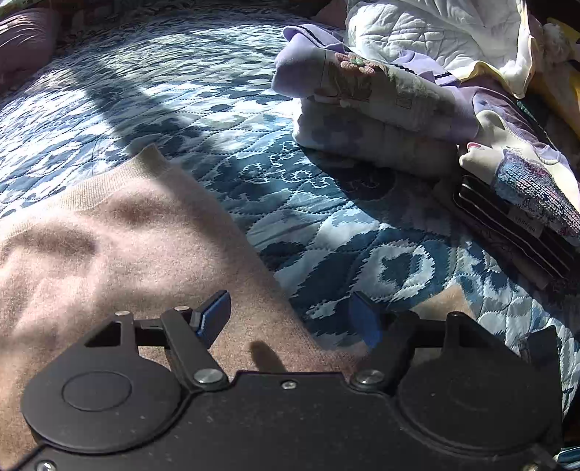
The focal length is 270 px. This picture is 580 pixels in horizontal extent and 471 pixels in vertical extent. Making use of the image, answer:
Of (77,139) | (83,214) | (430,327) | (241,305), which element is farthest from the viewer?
(77,139)

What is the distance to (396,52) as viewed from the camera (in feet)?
1.572

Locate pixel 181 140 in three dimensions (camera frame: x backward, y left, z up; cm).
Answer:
(-28.6, 12.6, 11.0)

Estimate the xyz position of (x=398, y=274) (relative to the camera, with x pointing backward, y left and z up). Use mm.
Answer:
(-216, -91, -33)

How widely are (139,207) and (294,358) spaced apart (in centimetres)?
17.2

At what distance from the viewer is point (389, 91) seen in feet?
0.743

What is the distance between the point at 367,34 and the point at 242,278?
2.107 ft

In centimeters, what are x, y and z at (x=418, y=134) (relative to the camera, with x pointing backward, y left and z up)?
(-25.3, -13.7, 10.7)

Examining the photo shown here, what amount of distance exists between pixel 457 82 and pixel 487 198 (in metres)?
0.170

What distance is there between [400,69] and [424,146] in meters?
0.087

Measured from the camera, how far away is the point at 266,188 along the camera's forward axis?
0.842 ft

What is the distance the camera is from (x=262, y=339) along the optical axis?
0.163m

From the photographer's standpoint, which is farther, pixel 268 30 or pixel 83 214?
pixel 268 30

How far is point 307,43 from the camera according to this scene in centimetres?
24.6

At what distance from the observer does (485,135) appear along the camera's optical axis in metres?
0.237

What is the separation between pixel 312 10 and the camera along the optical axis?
36.02 inches

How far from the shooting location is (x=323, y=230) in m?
0.234

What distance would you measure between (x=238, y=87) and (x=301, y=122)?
0.182 meters

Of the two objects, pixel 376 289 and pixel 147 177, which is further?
pixel 147 177

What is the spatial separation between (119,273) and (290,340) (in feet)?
0.425

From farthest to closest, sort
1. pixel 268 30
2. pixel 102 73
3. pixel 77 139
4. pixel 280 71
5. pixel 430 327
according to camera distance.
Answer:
pixel 268 30 → pixel 102 73 → pixel 77 139 → pixel 280 71 → pixel 430 327

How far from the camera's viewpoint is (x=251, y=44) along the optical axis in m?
0.558

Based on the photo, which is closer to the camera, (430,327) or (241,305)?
(430,327)
